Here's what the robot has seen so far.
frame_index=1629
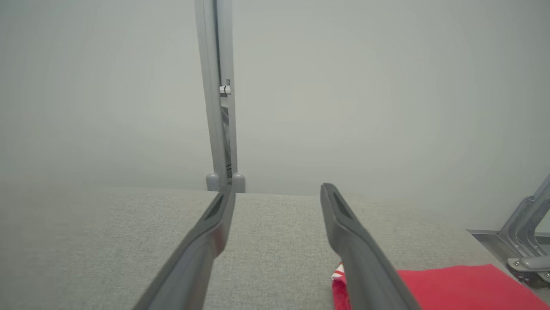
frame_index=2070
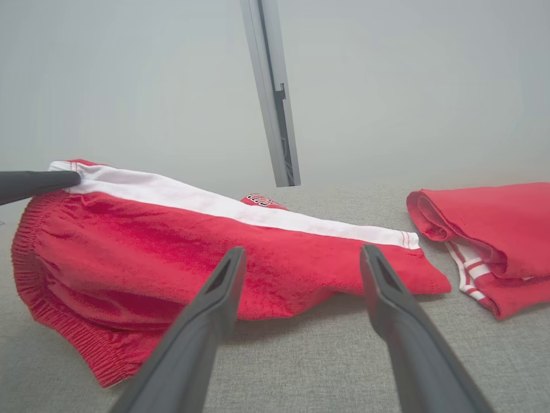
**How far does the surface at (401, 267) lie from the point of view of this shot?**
214 mm

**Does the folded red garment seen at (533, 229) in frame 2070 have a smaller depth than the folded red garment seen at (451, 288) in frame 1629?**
No

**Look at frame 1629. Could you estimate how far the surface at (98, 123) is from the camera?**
570 mm

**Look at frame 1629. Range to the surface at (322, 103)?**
518 mm

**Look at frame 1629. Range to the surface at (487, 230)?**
691 mm

